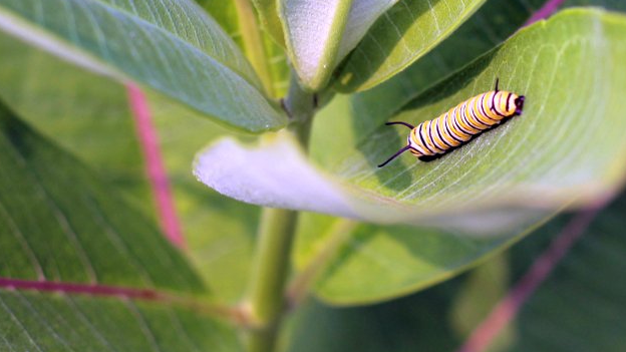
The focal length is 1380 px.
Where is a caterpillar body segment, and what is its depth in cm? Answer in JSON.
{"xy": [459, 123], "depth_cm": 29.7}
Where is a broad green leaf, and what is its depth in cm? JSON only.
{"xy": [497, 161], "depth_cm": 26.2}
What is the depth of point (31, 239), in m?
0.337
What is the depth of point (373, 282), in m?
0.384
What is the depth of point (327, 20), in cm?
28.8
